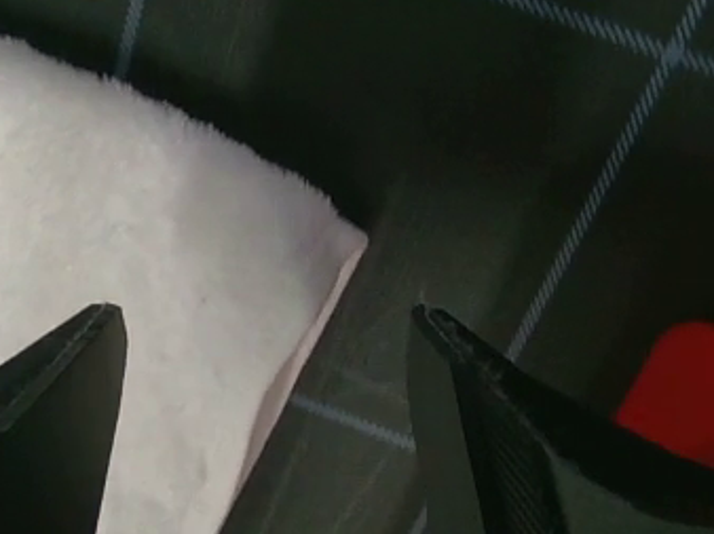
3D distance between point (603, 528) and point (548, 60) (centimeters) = 11.7
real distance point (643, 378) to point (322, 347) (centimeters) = 7.3
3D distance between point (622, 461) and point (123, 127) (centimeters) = 12.4
